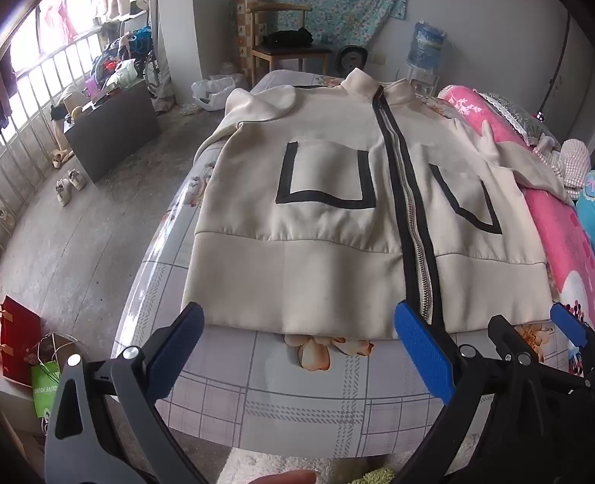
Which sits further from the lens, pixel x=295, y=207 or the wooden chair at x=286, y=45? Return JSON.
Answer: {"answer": "wooden chair at x=286, y=45"}
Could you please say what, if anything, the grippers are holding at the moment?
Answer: The grippers do not appear to be holding anything.
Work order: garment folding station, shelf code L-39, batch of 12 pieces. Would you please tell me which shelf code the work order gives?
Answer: The work order gives the shelf code L-39.
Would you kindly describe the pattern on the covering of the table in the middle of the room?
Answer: It has a checked pattern of lines and squares, with some floral designs.
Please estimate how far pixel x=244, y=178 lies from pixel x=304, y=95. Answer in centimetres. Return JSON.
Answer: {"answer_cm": 29.9}
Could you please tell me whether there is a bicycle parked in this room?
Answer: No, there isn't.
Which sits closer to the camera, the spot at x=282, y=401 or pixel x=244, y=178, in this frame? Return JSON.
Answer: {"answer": "spot at x=282, y=401"}
